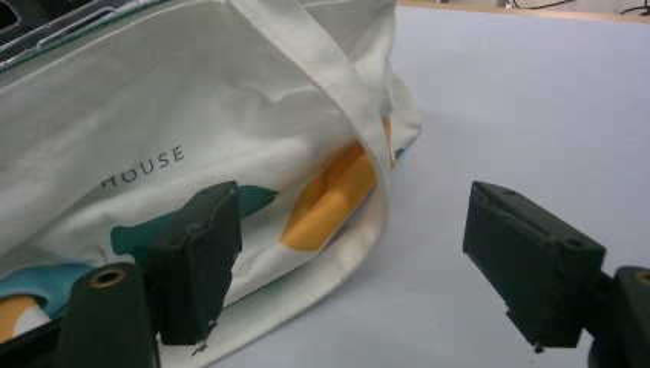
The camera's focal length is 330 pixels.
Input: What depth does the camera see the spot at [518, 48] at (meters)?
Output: 0.295 meters
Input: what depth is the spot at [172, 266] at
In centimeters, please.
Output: 6.5 centimeters
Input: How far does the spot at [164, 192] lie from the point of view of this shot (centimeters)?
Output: 17.9 centimeters
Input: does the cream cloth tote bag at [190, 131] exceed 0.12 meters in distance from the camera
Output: yes
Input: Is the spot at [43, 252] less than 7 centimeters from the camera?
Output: no
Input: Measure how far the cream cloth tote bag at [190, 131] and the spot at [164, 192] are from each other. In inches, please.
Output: 1.5 inches
